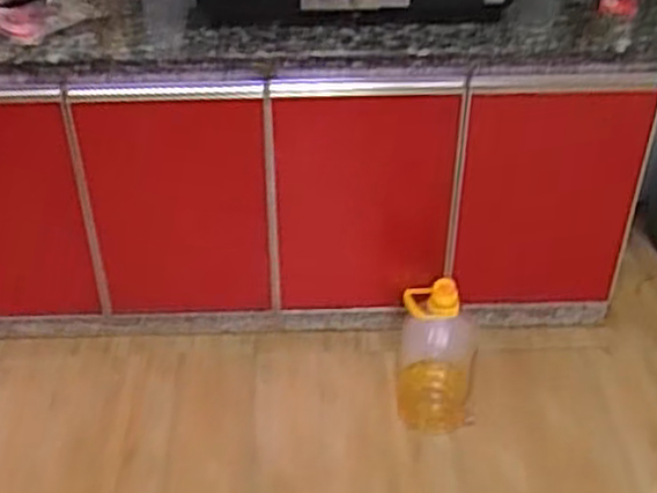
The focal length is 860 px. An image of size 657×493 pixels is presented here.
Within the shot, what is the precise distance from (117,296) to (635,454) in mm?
1208

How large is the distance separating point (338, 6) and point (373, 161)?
361 mm

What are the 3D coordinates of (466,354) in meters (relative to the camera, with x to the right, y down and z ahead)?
(0.280, 0.219, 1.740)

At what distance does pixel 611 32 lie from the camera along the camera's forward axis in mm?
1601

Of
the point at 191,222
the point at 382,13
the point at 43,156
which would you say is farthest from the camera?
the point at 191,222

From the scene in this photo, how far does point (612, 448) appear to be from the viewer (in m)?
1.714

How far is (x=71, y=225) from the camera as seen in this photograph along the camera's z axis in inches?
72.44

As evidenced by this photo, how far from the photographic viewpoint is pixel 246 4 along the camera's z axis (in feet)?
5.035

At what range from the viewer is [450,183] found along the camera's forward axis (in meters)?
1.831

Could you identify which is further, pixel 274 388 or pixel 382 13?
pixel 274 388

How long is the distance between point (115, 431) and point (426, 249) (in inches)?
31.03

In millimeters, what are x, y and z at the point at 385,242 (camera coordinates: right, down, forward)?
(130, -9, 1957)

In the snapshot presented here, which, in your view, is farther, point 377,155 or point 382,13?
point 377,155

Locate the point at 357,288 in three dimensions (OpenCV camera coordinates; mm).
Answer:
(70, 100, 2031)

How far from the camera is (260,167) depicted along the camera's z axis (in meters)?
1.815

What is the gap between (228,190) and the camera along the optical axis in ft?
6.143

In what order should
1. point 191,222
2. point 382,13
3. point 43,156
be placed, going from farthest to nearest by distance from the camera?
1. point 191,222
2. point 43,156
3. point 382,13

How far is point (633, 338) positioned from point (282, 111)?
3.150 feet

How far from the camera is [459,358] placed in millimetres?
1745

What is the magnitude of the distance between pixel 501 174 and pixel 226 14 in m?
0.649

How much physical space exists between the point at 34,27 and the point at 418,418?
1080 mm

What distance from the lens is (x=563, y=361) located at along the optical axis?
1890mm

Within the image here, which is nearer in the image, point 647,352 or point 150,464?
point 150,464
